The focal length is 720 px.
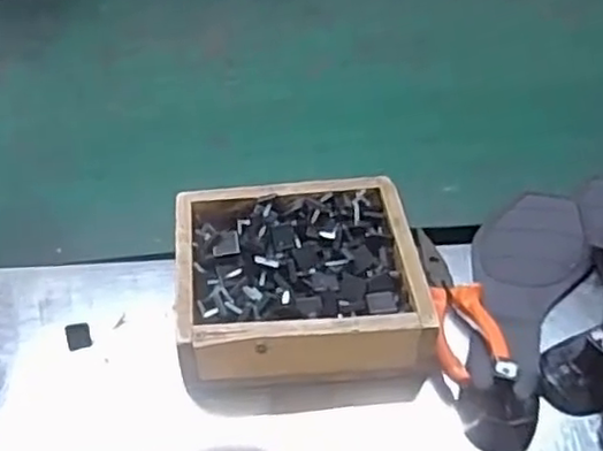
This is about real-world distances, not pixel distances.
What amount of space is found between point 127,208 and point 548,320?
0.386m

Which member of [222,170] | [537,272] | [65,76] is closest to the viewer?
[537,272]

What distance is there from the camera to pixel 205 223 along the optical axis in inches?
22.46

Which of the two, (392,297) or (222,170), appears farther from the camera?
(222,170)

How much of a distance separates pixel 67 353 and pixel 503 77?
0.560 metres

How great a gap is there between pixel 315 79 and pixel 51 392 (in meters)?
0.454

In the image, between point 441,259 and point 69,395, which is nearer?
point 69,395

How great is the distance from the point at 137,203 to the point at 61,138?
12.5 cm

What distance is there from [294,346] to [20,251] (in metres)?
0.299

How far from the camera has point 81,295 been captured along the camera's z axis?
586mm

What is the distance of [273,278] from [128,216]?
0.693ft

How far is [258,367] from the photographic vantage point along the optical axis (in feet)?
1.685

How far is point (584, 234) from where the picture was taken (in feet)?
2.079

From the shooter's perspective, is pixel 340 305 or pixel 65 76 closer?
pixel 340 305

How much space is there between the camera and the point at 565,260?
0.620 meters

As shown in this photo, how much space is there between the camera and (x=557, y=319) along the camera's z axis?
588mm

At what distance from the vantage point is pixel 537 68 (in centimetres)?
84.3

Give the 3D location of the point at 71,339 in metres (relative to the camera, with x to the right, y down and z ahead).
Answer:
(-0.179, 0.090, 0.551)

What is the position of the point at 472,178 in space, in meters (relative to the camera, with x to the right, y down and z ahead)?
(0.159, -0.046, 0.713)

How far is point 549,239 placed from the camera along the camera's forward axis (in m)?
0.635

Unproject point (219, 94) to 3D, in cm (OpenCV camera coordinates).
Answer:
(-9.4, -15.0, 80.8)

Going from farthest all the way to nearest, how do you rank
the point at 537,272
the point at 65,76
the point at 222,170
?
the point at 65,76, the point at 222,170, the point at 537,272

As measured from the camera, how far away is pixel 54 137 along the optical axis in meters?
0.748
